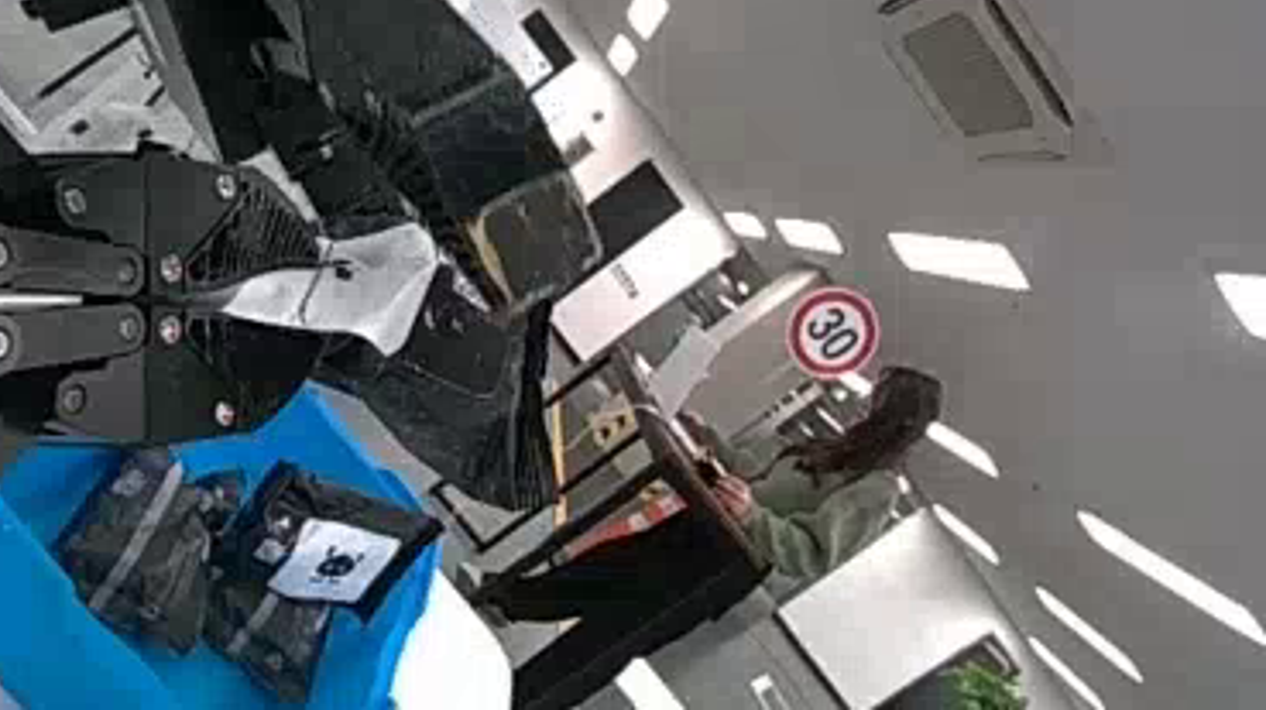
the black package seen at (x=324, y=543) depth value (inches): 17.6
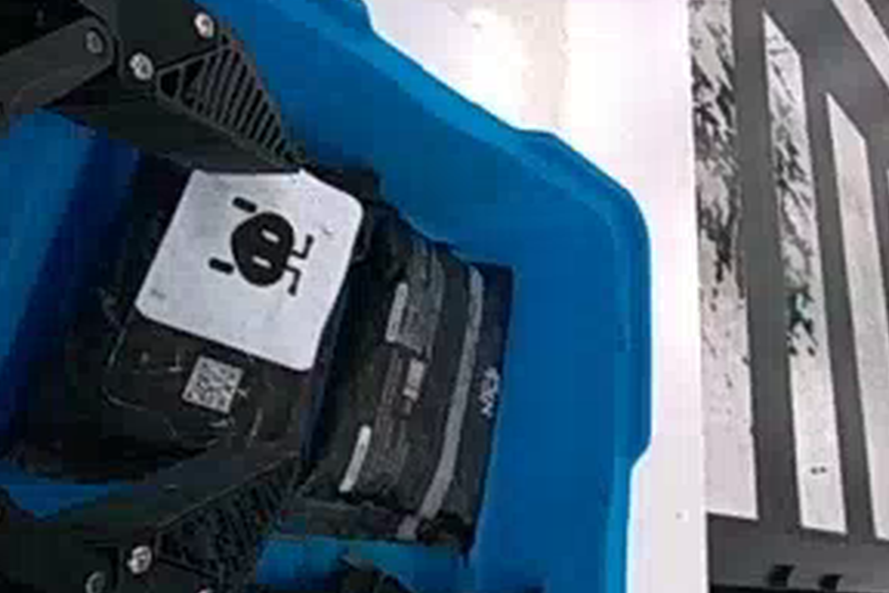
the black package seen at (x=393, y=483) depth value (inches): 10.2
